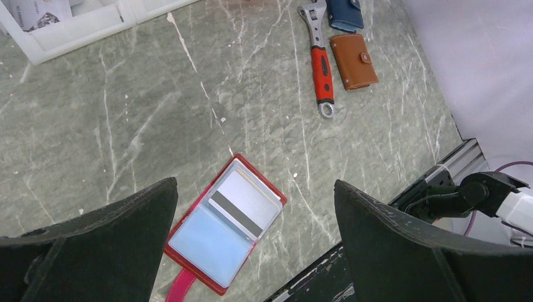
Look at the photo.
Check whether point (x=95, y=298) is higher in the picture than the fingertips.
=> No.
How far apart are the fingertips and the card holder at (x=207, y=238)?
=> 0.224 m.
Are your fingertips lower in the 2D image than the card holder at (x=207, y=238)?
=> No.
